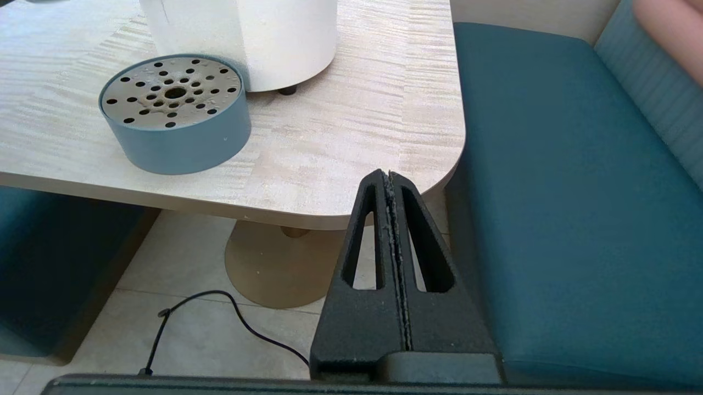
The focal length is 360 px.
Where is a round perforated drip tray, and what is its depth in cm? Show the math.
Position in the image: (172, 92)
Edges: (101, 104), (241, 81)
Apparent span = √((241 − 101)² + (104 − 81)²) = 142 px
Real span ≈ 11.7 cm
Depth = focal length × real span / apparent span = 360 × 11.7 / 142 = 29.7 cm
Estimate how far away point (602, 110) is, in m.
0.946
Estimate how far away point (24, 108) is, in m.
0.361
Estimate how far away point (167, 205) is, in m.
0.304
